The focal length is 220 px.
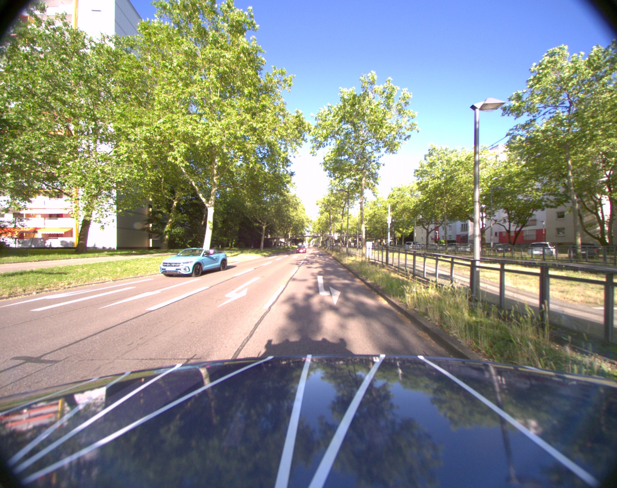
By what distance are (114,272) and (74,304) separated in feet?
17.8

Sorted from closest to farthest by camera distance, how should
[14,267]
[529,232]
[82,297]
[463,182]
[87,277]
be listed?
1. [82,297]
2. [87,277]
3. [14,267]
4. [463,182]
5. [529,232]

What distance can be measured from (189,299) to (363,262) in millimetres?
9129

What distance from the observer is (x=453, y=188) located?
23.2 m

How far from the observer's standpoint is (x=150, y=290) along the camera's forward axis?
869 centimetres

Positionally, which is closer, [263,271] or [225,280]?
[225,280]

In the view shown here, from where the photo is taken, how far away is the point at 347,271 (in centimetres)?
1216

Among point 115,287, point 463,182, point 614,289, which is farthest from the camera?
point 463,182

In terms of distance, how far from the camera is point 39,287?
7923mm

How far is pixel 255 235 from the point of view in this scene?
5430 cm

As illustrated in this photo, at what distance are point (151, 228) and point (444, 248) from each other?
3982 cm

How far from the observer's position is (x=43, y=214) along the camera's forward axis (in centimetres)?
3008

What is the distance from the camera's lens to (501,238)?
46.9 m

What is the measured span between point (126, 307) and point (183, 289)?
246cm

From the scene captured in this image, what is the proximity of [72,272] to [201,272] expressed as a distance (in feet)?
19.3

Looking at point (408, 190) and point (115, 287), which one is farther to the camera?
point (408, 190)

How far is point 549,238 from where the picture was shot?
125 ft

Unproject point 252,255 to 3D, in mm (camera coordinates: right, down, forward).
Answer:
(-7402, 1185, 28078)

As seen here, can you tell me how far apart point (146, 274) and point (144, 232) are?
107 ft

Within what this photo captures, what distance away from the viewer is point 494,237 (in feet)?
155

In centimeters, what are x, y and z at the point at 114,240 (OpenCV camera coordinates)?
(-2872, -93, 3180)

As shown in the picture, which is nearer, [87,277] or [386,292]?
[386,292]

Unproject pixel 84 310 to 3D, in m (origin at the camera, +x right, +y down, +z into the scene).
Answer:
(-6.33, 1.79, 6.10)
